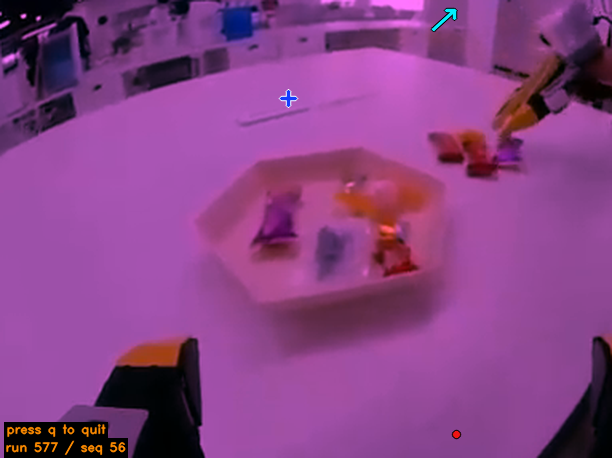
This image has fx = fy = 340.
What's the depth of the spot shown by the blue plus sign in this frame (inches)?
approximately 26.6 inches

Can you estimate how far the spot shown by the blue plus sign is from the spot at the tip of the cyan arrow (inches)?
approximately 164.4 inches

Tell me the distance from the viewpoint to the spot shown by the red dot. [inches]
approximately 5.7 inches

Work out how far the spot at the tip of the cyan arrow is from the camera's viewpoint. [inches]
approximately 133.8 inches

